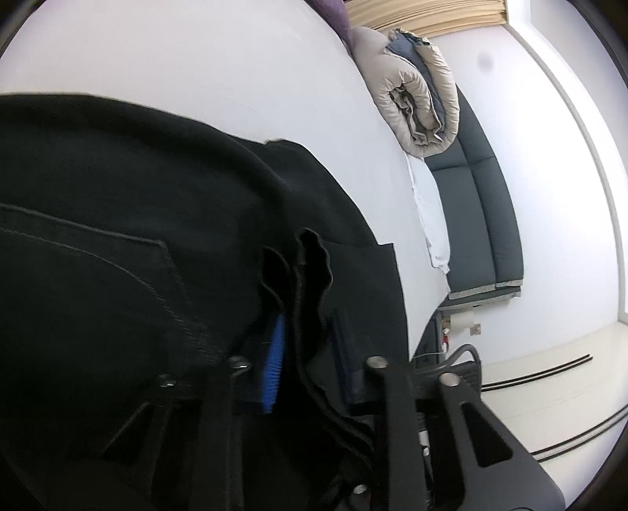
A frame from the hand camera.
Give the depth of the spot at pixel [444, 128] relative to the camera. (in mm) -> 1180 millimetres
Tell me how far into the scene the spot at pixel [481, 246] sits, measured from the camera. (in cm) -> 143.9 centimetres
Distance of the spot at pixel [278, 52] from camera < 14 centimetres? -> No
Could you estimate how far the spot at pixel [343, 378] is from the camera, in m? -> 0.071 metres
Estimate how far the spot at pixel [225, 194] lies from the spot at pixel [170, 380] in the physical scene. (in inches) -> 3.9 inches
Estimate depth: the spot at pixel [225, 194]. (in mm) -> 127 millimetres
